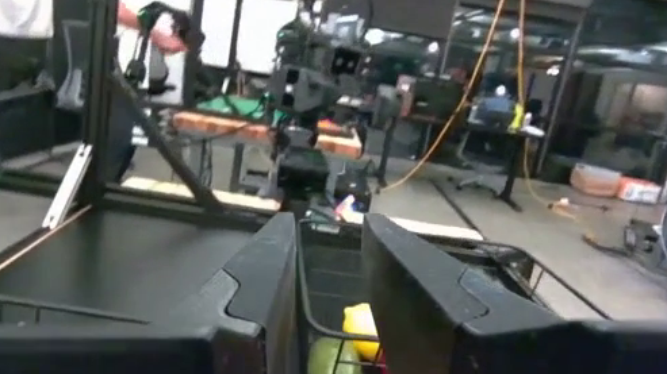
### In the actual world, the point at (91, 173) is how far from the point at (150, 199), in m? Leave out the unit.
0.12

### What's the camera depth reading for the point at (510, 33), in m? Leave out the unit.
4.20

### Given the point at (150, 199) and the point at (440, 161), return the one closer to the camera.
point at (150, 199)

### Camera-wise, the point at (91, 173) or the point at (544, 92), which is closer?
point at (91, 173)

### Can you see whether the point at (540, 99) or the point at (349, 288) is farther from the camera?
point at (540, 99)

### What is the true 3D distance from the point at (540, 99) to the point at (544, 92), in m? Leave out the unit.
0.07

